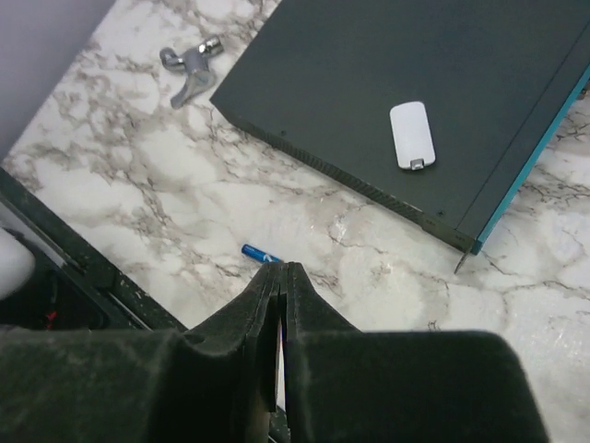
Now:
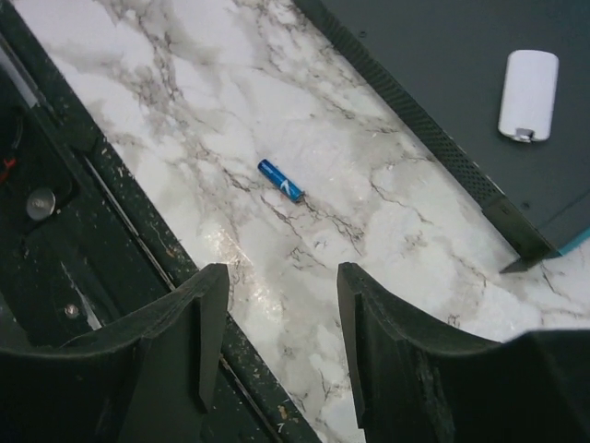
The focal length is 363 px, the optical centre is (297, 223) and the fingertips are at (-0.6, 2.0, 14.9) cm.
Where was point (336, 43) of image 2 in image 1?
[272, 144]
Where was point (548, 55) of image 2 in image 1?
[416, 103]
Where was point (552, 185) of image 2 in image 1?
[454, 192]
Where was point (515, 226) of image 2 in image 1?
[445, 232]
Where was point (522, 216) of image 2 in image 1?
[441, 223]
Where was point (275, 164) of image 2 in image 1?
[254, 245]
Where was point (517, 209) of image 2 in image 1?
[435, 218]
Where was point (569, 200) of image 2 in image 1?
[471, 198]
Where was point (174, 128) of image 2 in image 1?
[170, 246]
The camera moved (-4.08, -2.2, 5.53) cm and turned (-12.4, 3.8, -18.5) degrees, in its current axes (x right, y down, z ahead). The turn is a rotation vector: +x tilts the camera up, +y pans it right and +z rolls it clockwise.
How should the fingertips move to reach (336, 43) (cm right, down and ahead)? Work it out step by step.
Same point in image 1: (272, 144)
Lens distortion: small
Corrected for the turn = (272, 144) rotated by (12.4, -3.8, 18.5) degrees = (287, 49)
Disparity in x = 287 - 336 = -49 px
Pixels from centre = 287 - 297 = -10 px
Depth = (focal length * move right - pixels from centre * move ahead) / disparity = (363 * (-4.08) - (-10) * 5.53) / (-49) = (-1481.04 - (-55.3)) / (-49) = -1425.74 / (-49) = 29.1 cm
Right of the camera = (x - centre x) * depth / focal length = (336 - 297) * 29.1 / 363 = 3.1 cm
Down from the camera = (y - centre y) * depth / focal length = (43 - 223) * 29.1 / 363 = -14.4 cm
Offset = (right, down, depth) - fingertips = (3.1, -14.4, 29.1) - (-0.6, 2.0, 14.9) = (3.7, -16.4, 14.2) cm
Would closing now pinch that exact spot? no
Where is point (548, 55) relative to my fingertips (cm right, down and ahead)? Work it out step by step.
Same point in image 1: (416, 103)
Lens distortion: small
Corrected for the turn = (416, 103) rotated by (12.4, -3.8, 18.5) degrees = (446, 58)
Disparity in x = 446 - 548 = -102 px
Pixels from centre = 446 - 297 = 149 px
Depth = (focal length * move right - pixels from centre * move ahead) / disparity = (363 * (-4.08) - 149 * 5.53) / (-102) = (-1481.04 - 823.97) / (-102) = -2305.01 / (-102) = 22.6 cm
Right of the camera ≈ 15.9 cm
Down from the camera ≈ -10.5 cm
Offset = (right, down, depth) - fingertips = (15.9, -10.5, 22.6) - (-0.6, 2.0, 14.9) = (16.5, -12.5, 7.7) cm
Would closing now pinch that exact spot? no
